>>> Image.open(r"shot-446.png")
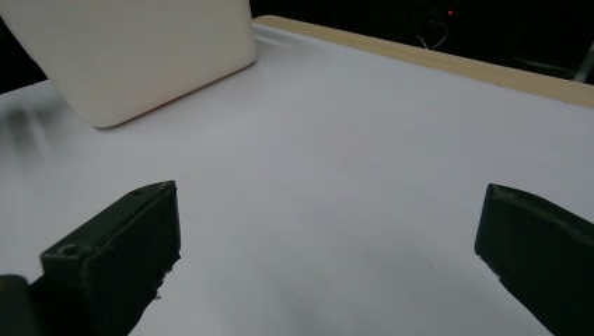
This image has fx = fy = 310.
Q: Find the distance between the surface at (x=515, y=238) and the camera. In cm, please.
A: ~7.4 centimeters
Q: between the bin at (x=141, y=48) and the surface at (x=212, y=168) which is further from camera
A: The bin at (x=141, y=48)
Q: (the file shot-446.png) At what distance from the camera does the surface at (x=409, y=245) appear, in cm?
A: ~19.5 centimeters
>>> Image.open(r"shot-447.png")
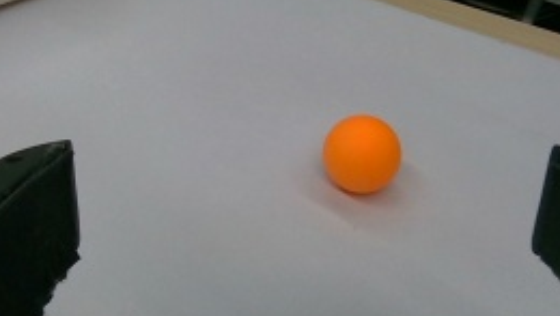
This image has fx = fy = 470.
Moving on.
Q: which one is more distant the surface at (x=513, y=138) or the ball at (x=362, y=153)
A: The surface at (x=513, y=138)
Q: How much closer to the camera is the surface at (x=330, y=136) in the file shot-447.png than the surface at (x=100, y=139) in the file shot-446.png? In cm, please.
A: 10.3 centimeters
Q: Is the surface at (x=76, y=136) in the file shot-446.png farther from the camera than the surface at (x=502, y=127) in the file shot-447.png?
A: Yes
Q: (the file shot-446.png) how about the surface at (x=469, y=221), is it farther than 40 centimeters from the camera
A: No
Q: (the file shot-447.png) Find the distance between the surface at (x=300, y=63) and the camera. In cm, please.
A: ~33.3 centimeters
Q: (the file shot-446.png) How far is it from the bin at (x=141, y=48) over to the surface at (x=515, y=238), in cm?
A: ~36.4 centimeters
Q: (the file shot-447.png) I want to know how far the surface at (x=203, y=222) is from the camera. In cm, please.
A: ~22.7 centimeters
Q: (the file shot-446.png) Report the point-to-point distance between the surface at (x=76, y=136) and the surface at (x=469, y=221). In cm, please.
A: ~40.7 centimeters
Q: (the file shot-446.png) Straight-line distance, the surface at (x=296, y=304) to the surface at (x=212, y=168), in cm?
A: ~15.0 centimeters
